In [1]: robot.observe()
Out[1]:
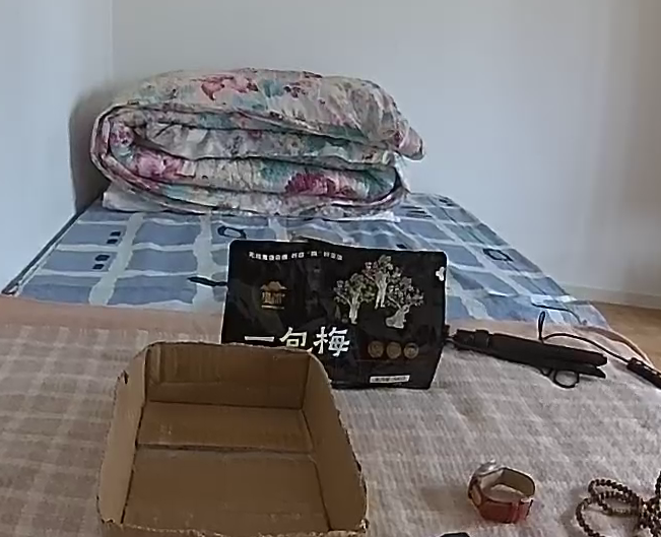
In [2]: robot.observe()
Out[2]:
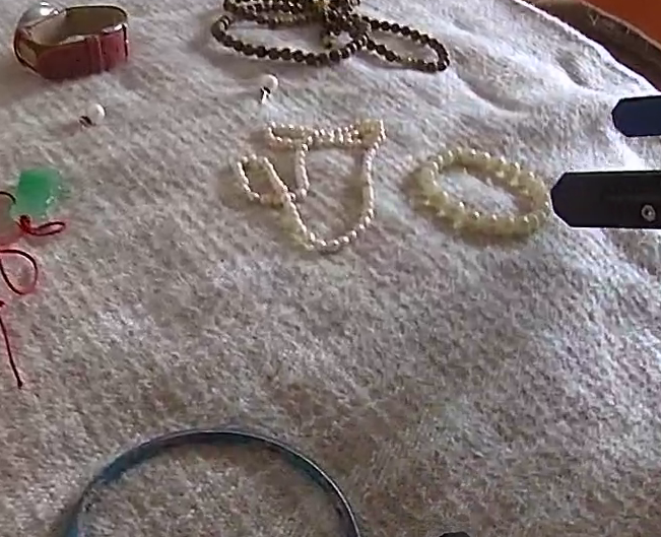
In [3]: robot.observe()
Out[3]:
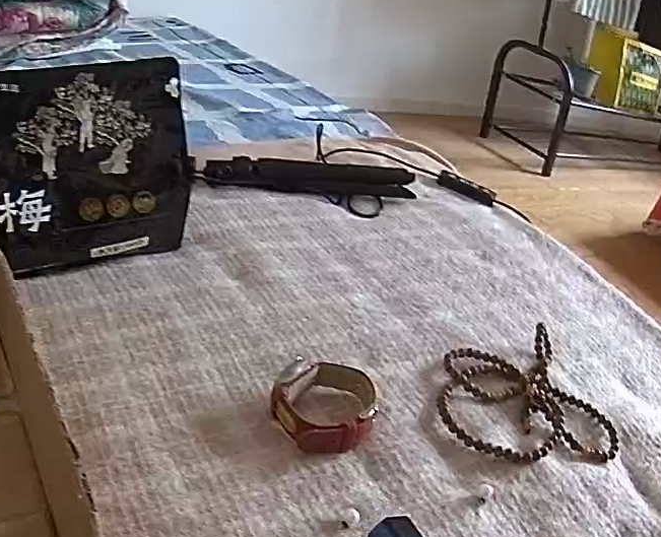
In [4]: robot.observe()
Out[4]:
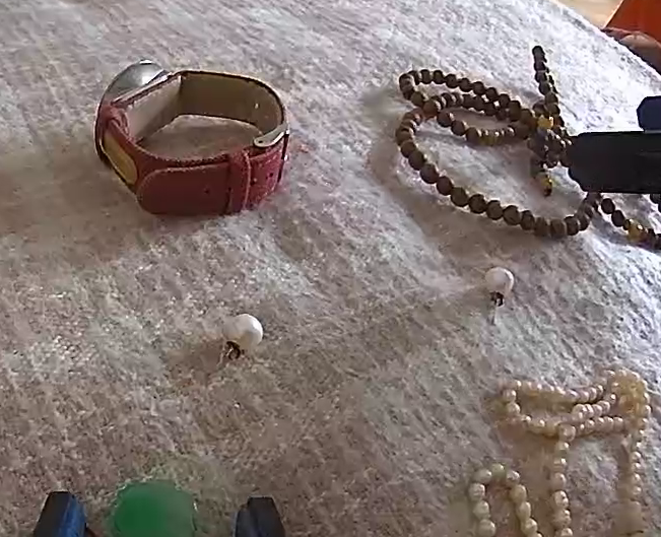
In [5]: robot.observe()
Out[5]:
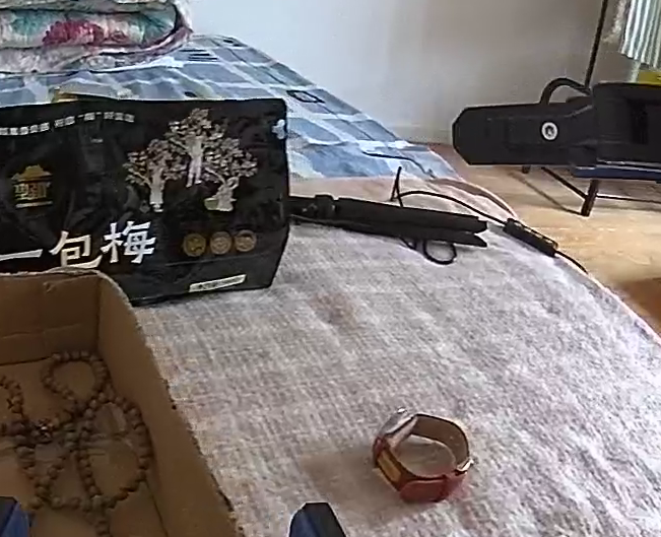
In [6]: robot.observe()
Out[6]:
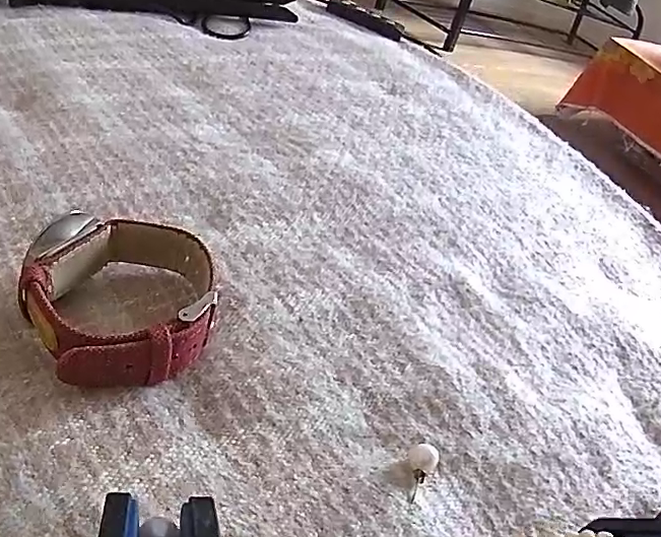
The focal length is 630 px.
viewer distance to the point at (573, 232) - 34 centimeters
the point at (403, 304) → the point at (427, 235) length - 6 centimeters
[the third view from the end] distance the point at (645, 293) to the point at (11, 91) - 25 centimeters
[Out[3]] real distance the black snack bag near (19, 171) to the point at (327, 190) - 31 centimeters
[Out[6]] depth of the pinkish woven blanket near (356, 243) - 26 centimeters
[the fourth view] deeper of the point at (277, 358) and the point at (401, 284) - the point at (401, 284)
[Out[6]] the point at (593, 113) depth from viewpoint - 159 centimeters
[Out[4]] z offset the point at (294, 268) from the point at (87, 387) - 4 centimeters
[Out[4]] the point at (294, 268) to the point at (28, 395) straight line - 8 centimeters
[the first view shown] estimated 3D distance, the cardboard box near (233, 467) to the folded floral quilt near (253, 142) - 99 centimeters
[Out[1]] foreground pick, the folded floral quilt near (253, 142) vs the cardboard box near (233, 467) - the cardboard box
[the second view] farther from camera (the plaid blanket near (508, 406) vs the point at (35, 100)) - the point at (35, 100)
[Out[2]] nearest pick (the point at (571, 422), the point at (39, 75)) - the point at (571, 422)
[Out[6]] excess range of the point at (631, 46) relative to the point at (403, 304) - 126 centimeters
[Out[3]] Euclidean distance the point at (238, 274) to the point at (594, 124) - 257 centimeters
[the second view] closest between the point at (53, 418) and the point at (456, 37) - the point at (53, 418)
